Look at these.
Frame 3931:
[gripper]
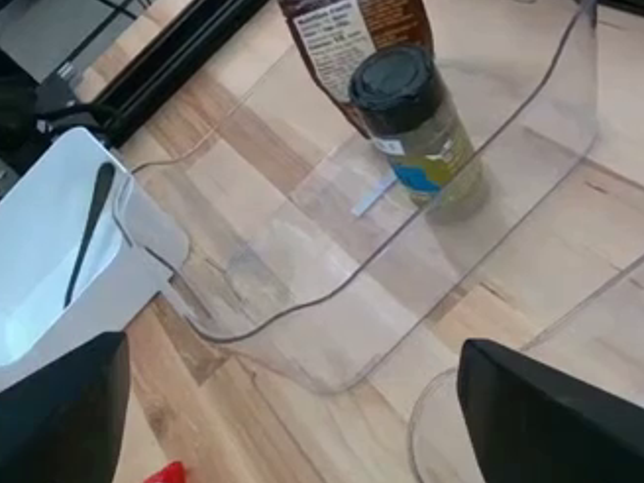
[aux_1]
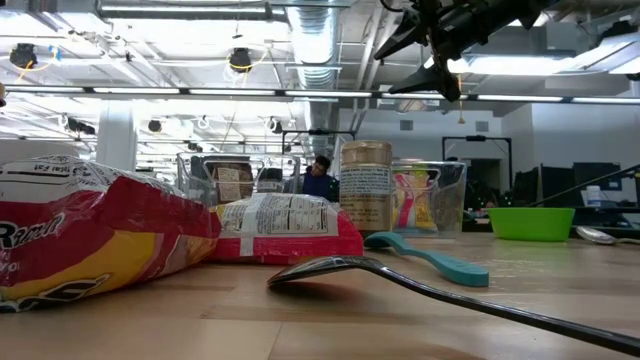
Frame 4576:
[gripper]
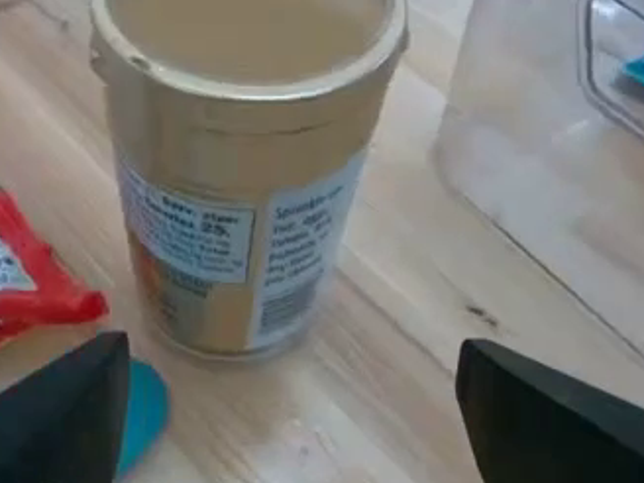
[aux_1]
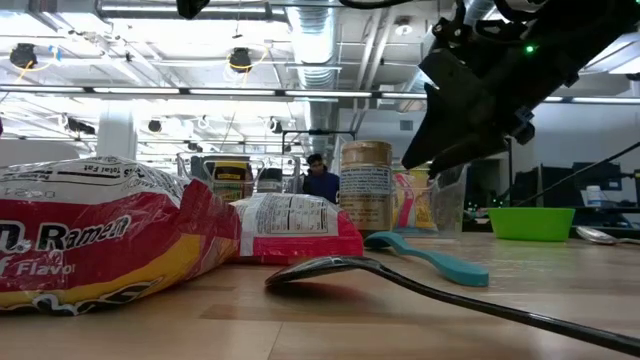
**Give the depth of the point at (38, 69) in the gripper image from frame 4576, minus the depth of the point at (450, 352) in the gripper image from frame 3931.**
-10.5cm

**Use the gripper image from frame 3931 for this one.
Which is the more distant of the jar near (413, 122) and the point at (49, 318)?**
The point at (49, 318)

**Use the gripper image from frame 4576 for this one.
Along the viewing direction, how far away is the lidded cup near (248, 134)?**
10.7cm

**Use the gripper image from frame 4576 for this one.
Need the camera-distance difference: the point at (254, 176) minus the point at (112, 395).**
2.4cm

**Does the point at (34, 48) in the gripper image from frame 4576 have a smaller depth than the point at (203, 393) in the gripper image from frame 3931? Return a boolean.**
True

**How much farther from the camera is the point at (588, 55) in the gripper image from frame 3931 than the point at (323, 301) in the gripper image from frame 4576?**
12.1cm

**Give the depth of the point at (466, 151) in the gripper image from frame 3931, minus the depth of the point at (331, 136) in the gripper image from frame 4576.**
25.5cm

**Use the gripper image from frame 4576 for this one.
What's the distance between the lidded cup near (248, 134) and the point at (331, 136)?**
1.7cm

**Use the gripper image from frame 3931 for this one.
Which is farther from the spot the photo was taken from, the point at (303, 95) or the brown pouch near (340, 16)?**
The point at (303, 95)

